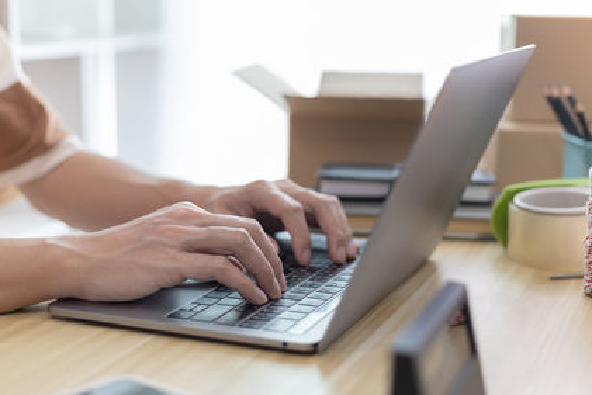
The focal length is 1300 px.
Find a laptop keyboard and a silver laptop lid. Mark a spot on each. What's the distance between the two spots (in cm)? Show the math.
Laptop keyboard: at (283, 311), depth ≈ 91.6 cm
Silver laptop lid: at (432, 180), depth ≈ 92.5 cm
Difference across the image ≈ 14.1 cm
Depth difference = 92.5 − 91.6 = 0.9 cm
Straight-line distance = √(difference across the image² + depth difference²) = √(14.1² + 0.9²) = 14.1 cm
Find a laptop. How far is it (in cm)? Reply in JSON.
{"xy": [381, 252], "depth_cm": 87.6}
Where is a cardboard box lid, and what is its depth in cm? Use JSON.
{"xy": [345, 94], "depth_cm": 131.4}
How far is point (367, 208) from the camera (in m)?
1.250
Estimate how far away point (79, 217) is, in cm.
129.0
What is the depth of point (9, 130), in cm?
133.9
